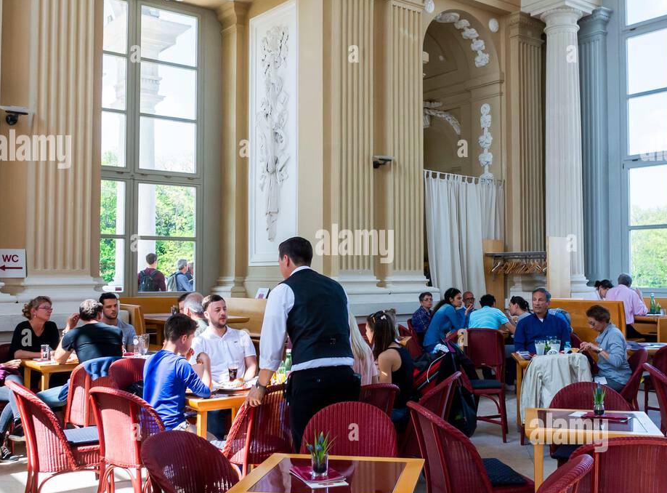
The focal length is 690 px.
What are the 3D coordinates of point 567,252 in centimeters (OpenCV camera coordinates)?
(354, 9, 1029)

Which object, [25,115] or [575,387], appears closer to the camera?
[575,387]

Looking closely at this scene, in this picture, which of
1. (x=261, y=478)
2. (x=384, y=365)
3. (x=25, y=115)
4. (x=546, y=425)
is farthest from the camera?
(x=25, y=115)

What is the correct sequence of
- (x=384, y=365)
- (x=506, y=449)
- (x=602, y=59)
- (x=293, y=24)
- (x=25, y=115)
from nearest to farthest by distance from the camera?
(x=384, y=365), (x=506, y=449), (x=25, y=115), (x=293, y=24), (x=602, y=59)

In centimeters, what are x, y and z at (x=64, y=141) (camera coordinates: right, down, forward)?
(-266, -103, 694)

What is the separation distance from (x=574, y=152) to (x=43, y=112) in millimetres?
7440

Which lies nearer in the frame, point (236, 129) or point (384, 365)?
point (384, 365)

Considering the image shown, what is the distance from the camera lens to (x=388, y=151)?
937 cm

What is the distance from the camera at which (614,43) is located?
11.2 meters

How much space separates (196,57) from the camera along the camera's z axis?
34.4 feet

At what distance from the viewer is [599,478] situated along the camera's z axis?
8.46 feet

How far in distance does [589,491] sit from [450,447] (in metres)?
0.58

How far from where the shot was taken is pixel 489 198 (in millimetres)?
11006

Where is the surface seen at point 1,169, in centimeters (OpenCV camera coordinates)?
(-314, -72, 666)

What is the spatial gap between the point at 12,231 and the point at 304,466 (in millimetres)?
5151

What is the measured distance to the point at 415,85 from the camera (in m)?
9.65

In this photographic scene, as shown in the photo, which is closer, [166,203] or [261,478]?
[261,478]

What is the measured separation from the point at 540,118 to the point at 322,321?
29.1 feet

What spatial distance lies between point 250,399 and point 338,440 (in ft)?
1.81

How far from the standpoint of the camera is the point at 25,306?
5756mm

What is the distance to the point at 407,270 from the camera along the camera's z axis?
9483mm

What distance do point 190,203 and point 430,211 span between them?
361 cm

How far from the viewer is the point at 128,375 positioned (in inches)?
183
